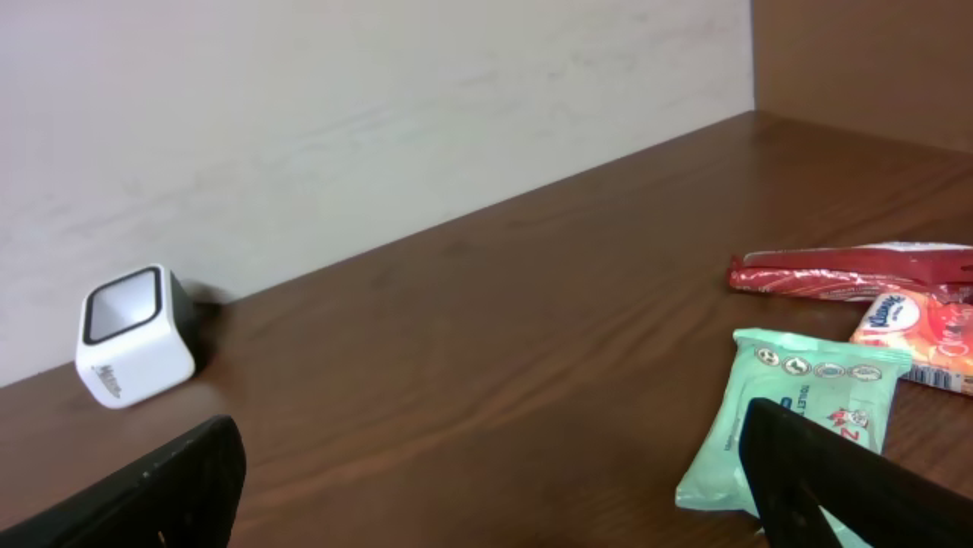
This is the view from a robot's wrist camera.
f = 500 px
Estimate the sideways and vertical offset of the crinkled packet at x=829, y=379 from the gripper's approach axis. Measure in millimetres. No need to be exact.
166 to the right, 73 down

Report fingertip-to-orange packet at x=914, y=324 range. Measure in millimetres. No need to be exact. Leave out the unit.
285

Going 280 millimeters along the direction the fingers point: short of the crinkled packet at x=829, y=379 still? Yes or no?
no

